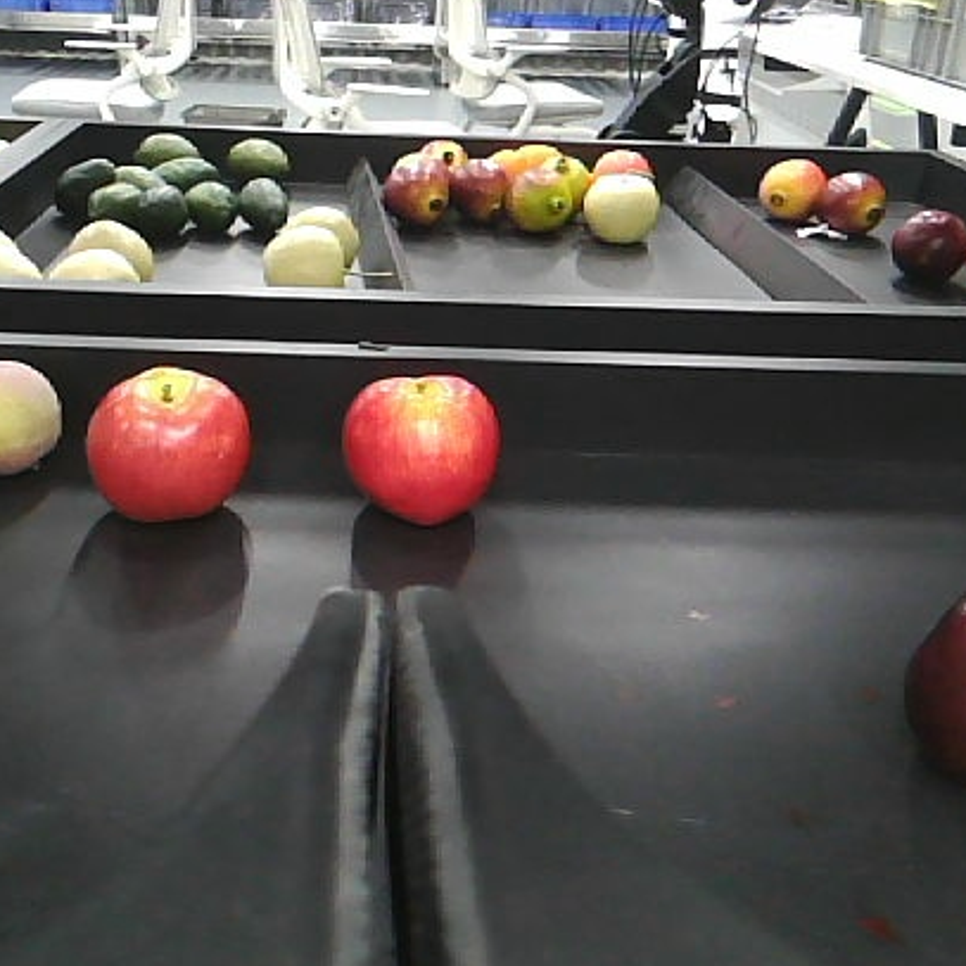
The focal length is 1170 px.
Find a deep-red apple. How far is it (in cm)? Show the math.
Position in the image: (421, 433)
Endpoints: (342, 450), (499, 450)
Apparent size = 499 - 342 = 157 px
Actual size ~ 9.7 cm
Depth = focal length * actual size / apparent size = 1170 * 9.7 / 157 = 72.3 cm
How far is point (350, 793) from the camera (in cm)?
8.0
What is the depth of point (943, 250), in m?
1.20
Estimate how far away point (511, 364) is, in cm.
81.4
